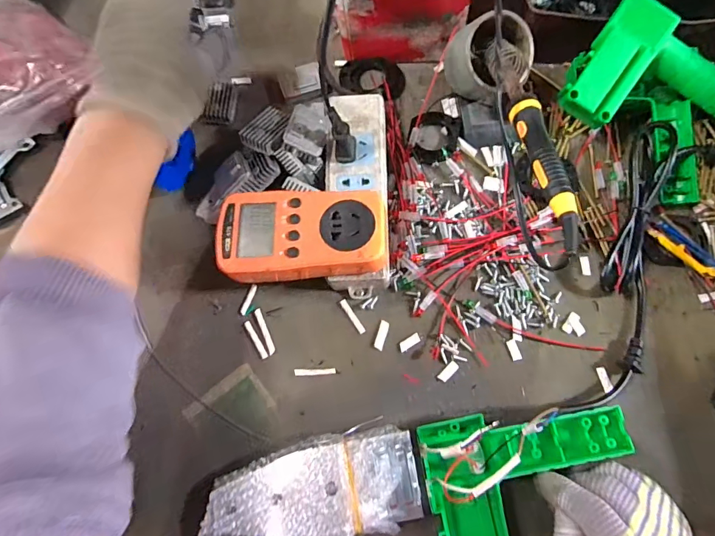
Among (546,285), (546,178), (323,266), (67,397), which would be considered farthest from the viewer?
(546,285)

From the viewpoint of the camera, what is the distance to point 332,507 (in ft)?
0.984

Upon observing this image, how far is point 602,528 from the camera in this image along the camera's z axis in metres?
0.246

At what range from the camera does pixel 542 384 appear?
0.334 meters

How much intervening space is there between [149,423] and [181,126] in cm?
22.5

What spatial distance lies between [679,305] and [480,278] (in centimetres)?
17.8

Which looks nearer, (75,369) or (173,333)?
(75,369)

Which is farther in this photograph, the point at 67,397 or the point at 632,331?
the point at 632,331

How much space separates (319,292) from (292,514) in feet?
0.565

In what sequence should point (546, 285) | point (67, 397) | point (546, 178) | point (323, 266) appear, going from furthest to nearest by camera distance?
1. point (546, 285)
2. point (323, 266)
3. point (546, 178)
4. point (67, 397)

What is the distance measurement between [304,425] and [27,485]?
17.0cm

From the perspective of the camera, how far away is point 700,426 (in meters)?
0.307

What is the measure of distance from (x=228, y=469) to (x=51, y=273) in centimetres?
18.4

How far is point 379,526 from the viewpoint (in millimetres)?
276

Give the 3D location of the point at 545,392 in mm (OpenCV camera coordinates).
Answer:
(154, 102, 331)

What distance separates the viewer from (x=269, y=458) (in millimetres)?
323

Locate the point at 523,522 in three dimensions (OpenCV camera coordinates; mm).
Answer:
(126, 193, 305)

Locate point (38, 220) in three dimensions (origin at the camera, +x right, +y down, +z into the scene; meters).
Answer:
(-0.181, -0.027, 0.266)

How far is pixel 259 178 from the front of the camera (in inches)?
14.94

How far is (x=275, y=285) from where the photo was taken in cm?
38.8

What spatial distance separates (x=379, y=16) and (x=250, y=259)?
25.8 cm

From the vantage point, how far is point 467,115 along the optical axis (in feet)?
1.367

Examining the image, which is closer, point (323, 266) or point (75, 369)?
point (75, 369)
